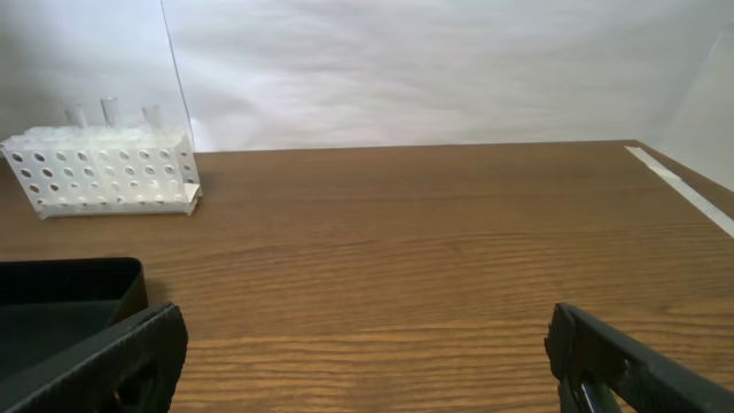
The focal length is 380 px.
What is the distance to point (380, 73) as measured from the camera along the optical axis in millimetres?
575

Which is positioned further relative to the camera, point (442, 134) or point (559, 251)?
point (442, 134)

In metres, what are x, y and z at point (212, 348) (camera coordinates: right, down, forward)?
(-0.122, 0.109, 0.295)

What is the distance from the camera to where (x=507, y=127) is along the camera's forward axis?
0.646m

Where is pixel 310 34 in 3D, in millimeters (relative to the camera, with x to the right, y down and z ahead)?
(-82, -252, 535)

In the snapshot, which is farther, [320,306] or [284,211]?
[284,211]

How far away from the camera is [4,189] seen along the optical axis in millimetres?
500

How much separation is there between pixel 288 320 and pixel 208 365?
0.069m

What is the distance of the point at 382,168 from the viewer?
573 millimetres

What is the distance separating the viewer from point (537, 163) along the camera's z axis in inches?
23.37

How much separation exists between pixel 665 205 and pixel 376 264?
405 millimetres

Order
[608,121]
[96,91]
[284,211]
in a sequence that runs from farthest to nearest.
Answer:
[608,121] > [96,91] > [284,211]

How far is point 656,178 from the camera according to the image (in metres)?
0.558

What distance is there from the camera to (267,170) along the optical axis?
560 millimetres

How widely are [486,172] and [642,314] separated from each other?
0.934ft

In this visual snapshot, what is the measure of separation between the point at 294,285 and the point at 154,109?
1.317 ft

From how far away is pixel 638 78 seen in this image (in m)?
0.620
